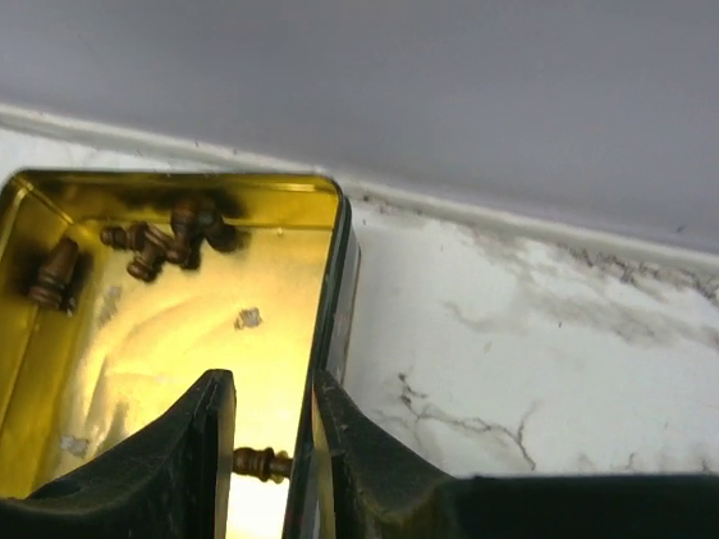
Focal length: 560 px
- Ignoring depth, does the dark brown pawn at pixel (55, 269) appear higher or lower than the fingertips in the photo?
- The dark brown pawn at pixel (55, 269) is higher in the photo.
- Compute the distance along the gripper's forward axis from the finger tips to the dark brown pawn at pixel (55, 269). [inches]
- Approx. 4.7 in.
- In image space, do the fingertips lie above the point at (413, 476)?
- Yes.
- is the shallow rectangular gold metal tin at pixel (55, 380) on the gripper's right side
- No
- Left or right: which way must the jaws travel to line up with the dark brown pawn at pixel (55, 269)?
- Confirmed: left.
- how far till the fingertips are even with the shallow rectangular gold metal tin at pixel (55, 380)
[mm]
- The shallow rectangular gold metal tin at pixel (55, 380) is 74 mm ahead.
